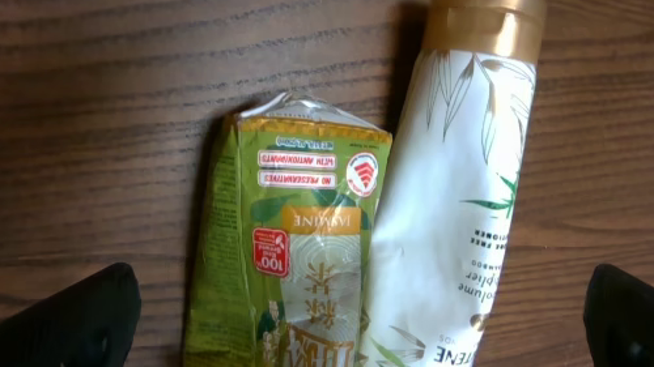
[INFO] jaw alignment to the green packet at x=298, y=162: Left by 1.7 cm; up by 0.8 cm.
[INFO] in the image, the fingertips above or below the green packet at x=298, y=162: Below.
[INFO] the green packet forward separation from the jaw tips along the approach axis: 4.3 cm.
